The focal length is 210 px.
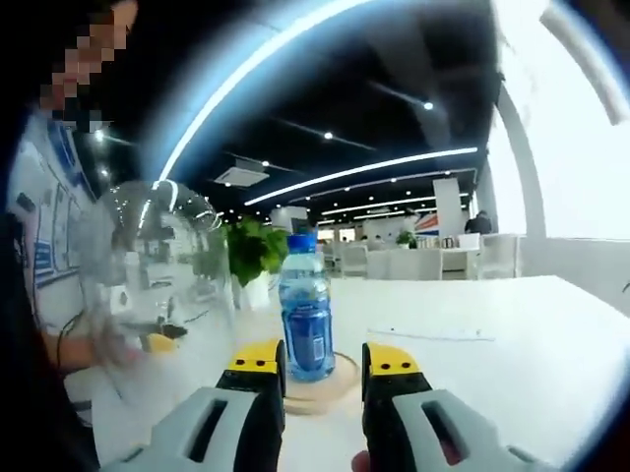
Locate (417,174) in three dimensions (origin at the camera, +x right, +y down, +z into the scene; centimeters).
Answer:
(222.6, -160.6, 437.4)

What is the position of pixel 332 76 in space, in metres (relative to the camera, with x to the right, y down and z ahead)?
(0.103, -1.935, 1.850)

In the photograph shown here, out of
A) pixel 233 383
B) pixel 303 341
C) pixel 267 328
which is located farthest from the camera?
pixel 267 328

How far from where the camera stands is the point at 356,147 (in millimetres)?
3394

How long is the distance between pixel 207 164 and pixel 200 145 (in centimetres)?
65.1

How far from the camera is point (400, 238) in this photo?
3.794 m

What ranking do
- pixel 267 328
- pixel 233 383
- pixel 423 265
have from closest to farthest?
pixel 233 383, pixel 267 328, pixel 423 265

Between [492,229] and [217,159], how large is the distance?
5569 mm

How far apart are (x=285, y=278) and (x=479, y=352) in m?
0.357

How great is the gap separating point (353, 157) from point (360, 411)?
13.260 ft

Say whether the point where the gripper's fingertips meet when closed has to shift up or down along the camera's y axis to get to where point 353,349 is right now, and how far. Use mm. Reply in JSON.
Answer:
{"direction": "down", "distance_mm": 153}

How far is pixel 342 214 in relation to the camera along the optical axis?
504.6 cm

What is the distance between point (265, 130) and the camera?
9.142 feet

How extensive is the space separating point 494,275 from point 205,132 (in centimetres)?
416.2

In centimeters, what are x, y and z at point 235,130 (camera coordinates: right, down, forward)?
(-133.9, -172.0, 265.2)

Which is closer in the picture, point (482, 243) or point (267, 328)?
point (267, 328)

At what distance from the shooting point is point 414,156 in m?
3.520

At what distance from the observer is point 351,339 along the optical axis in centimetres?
41.2

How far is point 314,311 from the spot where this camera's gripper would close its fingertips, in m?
0.123

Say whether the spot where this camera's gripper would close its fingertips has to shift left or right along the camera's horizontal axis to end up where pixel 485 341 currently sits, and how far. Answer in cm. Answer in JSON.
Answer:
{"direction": "right", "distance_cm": 30.5}

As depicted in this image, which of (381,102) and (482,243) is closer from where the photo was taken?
(482,243)

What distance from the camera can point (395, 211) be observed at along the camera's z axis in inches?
197.16

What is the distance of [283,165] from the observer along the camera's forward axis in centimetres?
390.1

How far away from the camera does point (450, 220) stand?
4416 mm

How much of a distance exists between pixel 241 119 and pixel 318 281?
3.076 meters

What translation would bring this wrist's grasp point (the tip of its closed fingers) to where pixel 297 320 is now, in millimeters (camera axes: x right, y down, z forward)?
(-43, 41, 117)

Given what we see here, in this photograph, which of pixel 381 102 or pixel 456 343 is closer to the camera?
pixel 456 343
